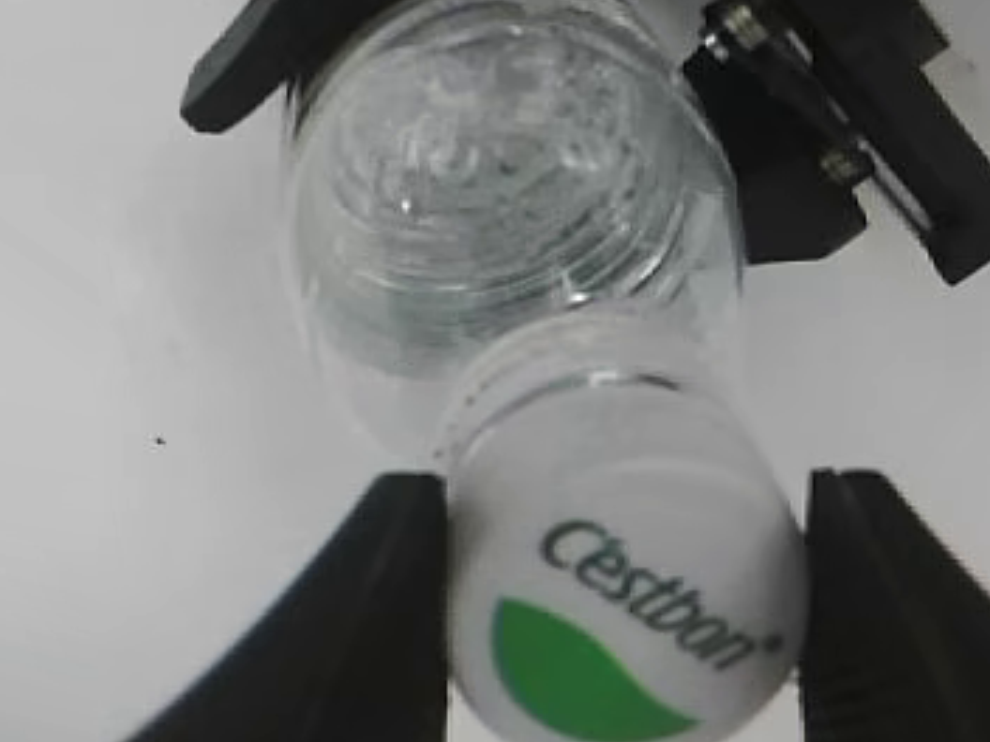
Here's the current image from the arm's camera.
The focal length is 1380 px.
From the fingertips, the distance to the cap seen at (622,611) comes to 0.3 centimeters.
